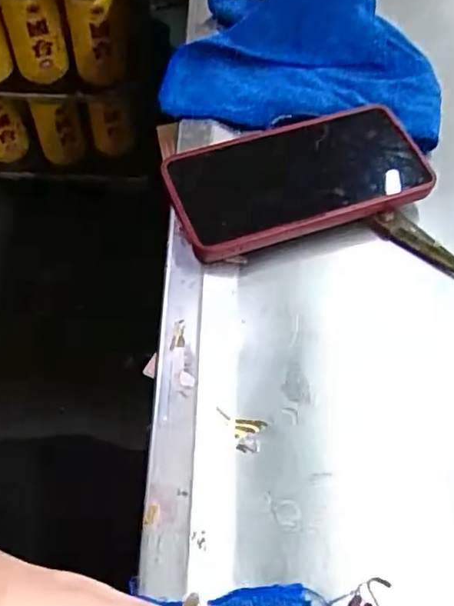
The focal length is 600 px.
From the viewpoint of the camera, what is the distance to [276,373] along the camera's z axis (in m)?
0.338

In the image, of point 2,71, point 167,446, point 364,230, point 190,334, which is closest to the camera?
point 167,446

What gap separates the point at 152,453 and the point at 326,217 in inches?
7.16

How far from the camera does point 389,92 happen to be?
1.554ft

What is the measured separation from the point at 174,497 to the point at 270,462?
54 mm

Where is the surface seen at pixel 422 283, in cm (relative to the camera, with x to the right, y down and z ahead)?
(12.4, -1.2, 38.4)

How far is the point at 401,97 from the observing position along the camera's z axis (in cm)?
47.1

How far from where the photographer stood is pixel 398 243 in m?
0.394

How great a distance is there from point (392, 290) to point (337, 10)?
0.827 feet

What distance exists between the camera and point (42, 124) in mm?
1112

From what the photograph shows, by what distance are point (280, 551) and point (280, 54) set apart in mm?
369

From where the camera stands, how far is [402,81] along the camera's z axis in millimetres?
476

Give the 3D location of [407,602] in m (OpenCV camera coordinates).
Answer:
(0.085, 0.140, 0.276)

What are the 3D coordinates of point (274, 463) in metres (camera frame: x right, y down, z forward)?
(0.025, 0.084, 0.310)

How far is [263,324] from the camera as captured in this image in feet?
1.164

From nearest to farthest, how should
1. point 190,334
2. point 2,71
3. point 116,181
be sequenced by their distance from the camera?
point 190,334
point 2,71
point 116,181

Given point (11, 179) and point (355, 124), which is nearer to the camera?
point (355, 124)

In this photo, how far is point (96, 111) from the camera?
42.30 inches

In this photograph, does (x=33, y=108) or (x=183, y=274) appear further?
(x=33, y=108)

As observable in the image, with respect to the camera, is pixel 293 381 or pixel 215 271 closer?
pixel 293 381

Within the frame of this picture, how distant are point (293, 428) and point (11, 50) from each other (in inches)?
35.74

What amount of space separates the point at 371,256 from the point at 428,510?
0.160m

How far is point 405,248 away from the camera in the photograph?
394mm
